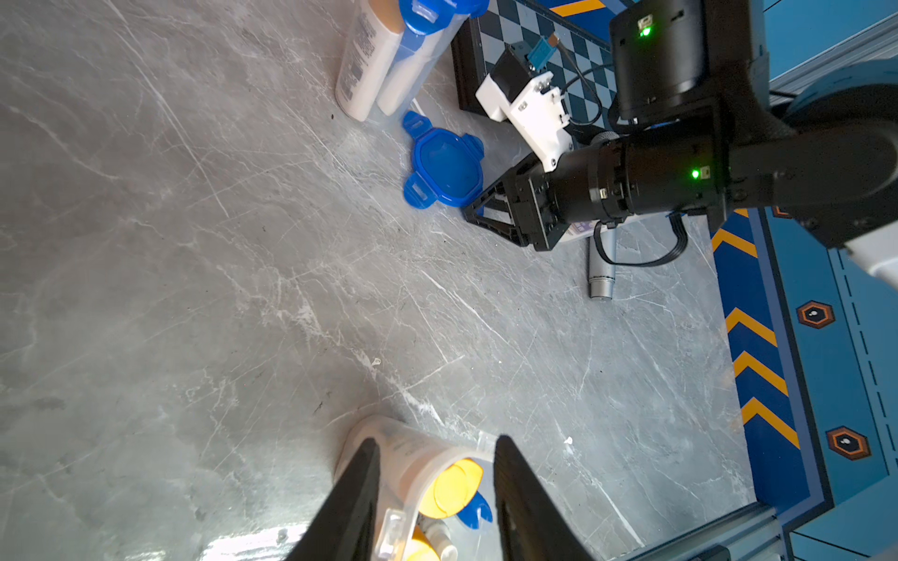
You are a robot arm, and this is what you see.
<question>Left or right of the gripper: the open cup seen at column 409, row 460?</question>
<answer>left</answer>
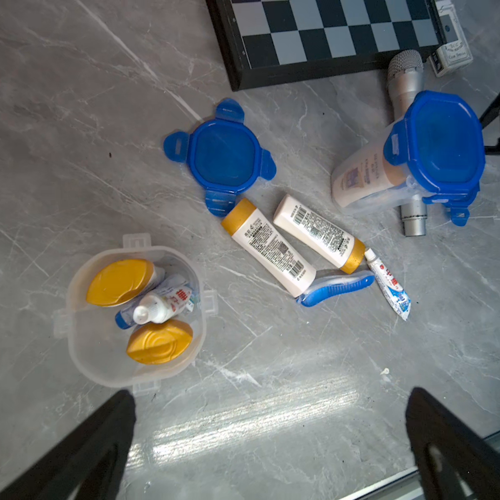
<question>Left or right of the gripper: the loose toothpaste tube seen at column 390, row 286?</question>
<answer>right</answer>
